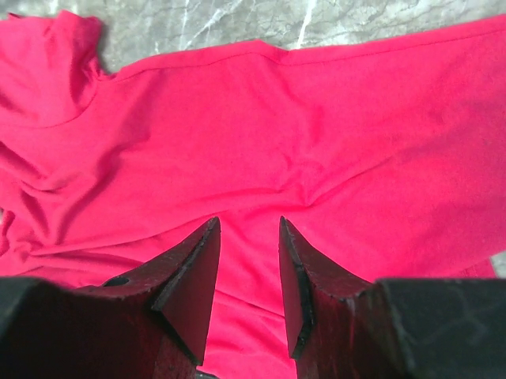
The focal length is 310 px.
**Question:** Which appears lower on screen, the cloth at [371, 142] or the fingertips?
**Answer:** the fingertips

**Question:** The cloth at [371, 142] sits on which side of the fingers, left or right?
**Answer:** right

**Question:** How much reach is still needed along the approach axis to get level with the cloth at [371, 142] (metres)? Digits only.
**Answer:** 0.093

